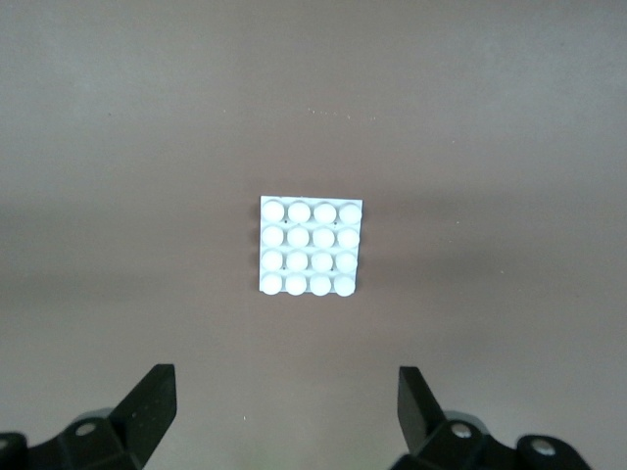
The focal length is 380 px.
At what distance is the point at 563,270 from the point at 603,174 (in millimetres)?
137

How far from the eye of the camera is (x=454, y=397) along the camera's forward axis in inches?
22.51

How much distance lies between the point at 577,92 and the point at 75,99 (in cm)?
59.4

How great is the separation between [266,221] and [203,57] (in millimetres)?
201

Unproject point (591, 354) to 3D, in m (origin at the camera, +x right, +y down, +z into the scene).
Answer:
(0.416, 0.179, 0.567)

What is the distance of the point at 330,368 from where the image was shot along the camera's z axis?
0.545 metres

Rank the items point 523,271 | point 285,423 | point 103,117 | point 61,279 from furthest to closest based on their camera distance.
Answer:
point 285,423 → point 523,271 → point 61,279 → point 103,117

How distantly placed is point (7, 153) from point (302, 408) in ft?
1.654

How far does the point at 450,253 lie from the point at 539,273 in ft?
0.445

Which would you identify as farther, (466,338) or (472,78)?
(466,338)

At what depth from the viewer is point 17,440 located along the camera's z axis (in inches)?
5.24

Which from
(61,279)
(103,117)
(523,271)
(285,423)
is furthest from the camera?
(285,423)

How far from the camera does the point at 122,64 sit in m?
0.418

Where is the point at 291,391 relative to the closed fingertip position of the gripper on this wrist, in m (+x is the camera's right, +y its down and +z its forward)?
(-0.025, 0.166, 0.387)

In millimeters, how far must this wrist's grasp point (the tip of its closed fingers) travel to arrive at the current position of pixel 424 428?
66

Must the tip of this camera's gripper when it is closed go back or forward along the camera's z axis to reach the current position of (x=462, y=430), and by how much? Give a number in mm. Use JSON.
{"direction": "back", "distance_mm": 61}

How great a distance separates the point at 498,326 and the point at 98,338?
1.830 feet

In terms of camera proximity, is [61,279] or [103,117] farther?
[61,279]

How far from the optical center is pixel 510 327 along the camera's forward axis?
545 millimetres

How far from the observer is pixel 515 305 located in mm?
536

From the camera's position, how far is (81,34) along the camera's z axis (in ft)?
1.337

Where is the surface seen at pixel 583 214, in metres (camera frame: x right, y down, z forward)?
(0.360, -0.029, 0.505)

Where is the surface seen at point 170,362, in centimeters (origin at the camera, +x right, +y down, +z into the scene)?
(-20.2, 17.6, 52.5)

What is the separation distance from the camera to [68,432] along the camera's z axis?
0.125 metres

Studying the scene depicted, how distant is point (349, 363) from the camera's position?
545 millimetres

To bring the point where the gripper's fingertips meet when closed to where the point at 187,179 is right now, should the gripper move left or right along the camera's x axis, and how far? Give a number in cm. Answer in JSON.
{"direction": "left", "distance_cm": 14.5}

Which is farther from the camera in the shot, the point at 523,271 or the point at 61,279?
the point at 523,271
